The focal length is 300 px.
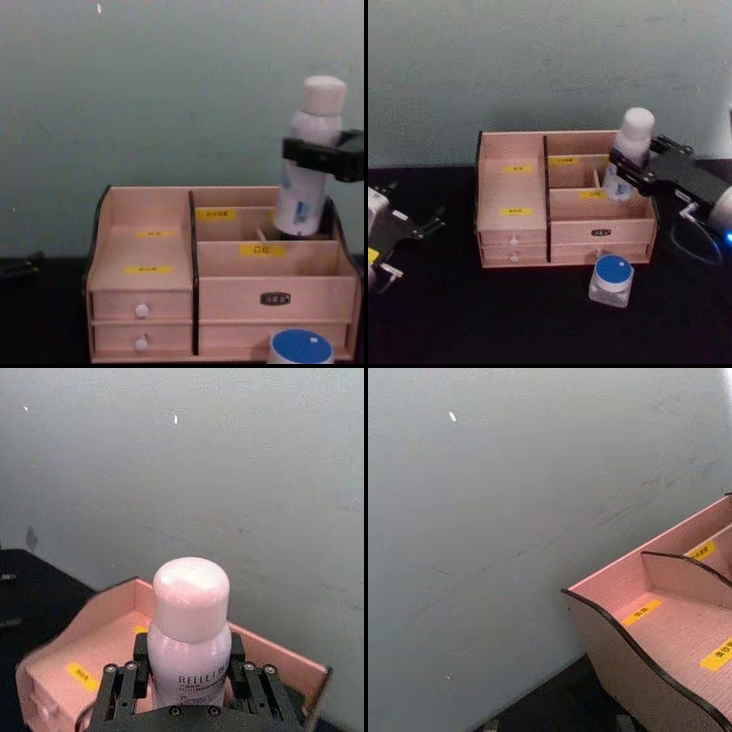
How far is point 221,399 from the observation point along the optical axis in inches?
15.31

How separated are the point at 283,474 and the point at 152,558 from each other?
10.64 inches

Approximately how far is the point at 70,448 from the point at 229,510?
1.231 feet

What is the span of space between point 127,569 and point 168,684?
467mm

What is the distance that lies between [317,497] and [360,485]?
1.73 inches

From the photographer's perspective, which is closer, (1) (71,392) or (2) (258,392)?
(2) (258,392)

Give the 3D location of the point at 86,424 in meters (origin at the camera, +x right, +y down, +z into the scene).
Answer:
(-0.179, -0.237, 0.555)

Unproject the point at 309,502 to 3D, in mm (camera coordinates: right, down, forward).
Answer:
(151, -56, 358)

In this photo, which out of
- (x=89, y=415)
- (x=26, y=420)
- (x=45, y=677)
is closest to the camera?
(x=45, y=677)

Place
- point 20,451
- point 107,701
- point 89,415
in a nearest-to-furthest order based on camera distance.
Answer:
point 107,701, point 89,415, point 20,451

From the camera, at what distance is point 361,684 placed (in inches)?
14.77

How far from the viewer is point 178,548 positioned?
0.500 meters

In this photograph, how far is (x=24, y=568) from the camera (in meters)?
0.737

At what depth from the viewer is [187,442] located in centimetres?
43.6

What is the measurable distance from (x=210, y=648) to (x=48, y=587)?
0.620 meters

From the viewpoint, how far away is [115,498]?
1.839ft

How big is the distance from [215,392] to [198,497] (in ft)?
0.468

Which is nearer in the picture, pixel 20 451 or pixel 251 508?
pixel 251 508

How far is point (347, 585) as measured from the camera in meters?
0.357

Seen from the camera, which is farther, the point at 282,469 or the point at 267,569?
the point at 267,569

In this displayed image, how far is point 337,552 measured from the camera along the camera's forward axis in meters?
0.354

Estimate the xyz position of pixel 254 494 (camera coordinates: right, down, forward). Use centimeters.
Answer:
(9.5, -7.4, 39.6)

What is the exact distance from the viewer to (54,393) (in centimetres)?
58.9
